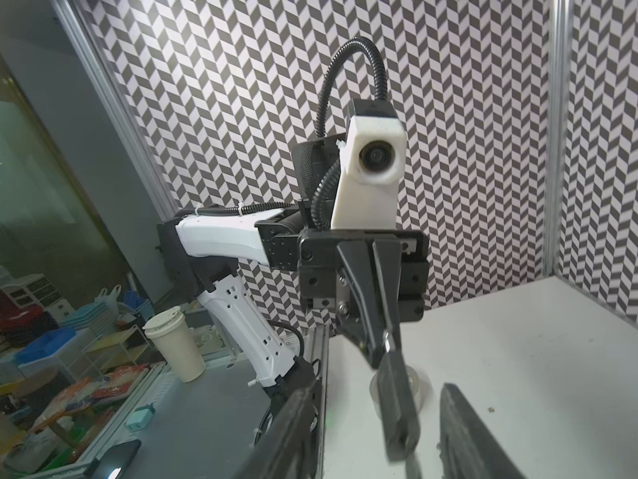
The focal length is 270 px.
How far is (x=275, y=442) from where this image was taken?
0.217ft

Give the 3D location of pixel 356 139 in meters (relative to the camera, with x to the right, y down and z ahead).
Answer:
(0.023, -0.053, 0.153)

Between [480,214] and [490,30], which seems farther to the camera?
[480,214]

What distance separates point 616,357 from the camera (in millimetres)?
420

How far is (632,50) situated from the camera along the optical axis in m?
0.409

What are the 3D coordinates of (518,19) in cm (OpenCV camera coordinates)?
(45.8, -47.4, 56.1)

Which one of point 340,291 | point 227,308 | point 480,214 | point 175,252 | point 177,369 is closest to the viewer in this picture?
point 340,291

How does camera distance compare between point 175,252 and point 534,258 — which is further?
point 534,258

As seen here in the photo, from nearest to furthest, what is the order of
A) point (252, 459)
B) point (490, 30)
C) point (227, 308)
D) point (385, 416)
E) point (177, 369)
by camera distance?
point (252, 459) < point (385, 416) < point (227, 308) < point (490, 30) < point (177, 369)

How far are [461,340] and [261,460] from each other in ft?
2.236

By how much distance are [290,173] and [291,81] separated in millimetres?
193

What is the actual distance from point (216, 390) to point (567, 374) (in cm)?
82.6

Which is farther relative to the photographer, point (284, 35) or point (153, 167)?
point (153, 167)

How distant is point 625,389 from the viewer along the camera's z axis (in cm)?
36.8

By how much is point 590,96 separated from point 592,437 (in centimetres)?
64.4

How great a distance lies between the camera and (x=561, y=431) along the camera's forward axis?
0.359 meters

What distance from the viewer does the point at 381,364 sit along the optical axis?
0.116 metres

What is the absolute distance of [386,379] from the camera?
0.357ft

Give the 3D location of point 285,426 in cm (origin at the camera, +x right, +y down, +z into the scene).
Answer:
(-0.8, 4.7, 7.1)

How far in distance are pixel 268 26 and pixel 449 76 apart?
41.9 centimetres

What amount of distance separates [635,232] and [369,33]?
0.693m

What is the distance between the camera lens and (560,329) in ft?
1.709

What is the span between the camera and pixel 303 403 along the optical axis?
8.3 centimetres
